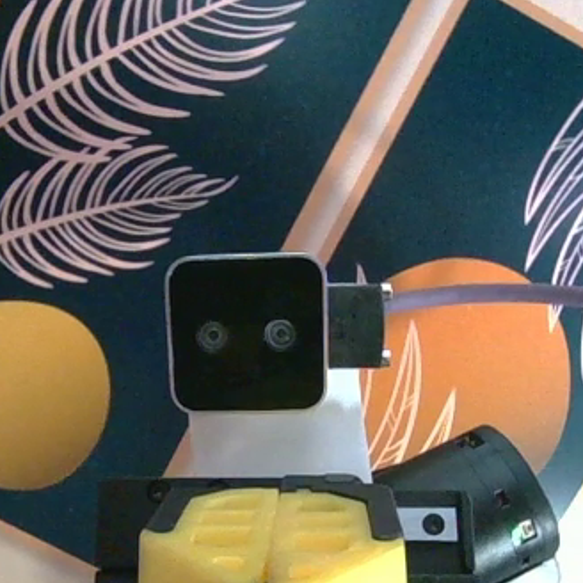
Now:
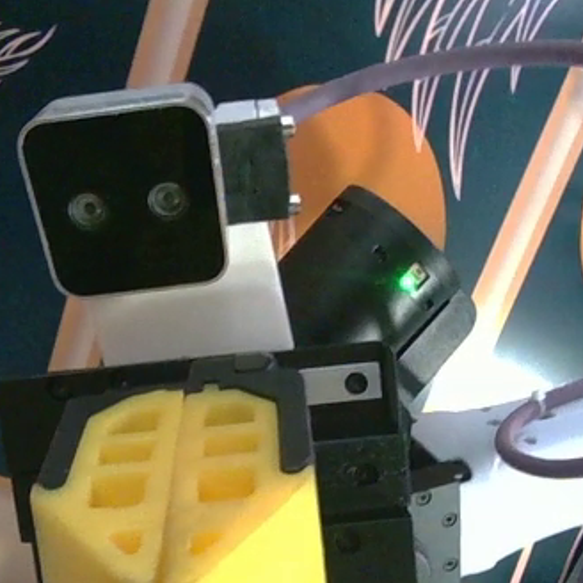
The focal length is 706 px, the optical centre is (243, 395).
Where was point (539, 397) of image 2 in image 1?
moved
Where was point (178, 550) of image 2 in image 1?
moved
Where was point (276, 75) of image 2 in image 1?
[425, 245]
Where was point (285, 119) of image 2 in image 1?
moved
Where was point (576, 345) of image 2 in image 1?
out of view
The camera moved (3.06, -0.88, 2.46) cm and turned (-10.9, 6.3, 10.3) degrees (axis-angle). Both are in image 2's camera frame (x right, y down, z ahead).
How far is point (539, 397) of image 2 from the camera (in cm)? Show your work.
In image 1: it moved, so can't triangulate
Depth ≈ 31.3 cm
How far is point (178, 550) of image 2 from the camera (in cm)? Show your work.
In image 1: it moved, so can't triangulate
Depth ≈ 10.4 cm
